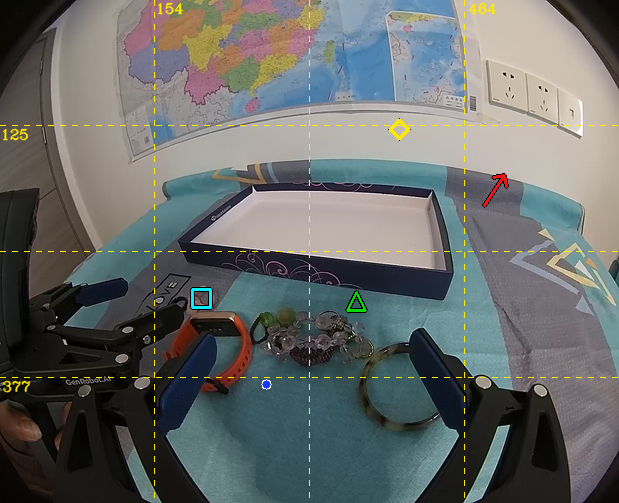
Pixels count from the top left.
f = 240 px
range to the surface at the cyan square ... 22 centimetres
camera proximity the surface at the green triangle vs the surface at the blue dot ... the surface at the blue dot
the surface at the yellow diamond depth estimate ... 34 centimetres
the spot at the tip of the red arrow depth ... 31 centimetres
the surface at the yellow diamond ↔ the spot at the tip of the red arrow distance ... 22 centimetres
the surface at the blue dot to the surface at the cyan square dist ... 12 centimetres
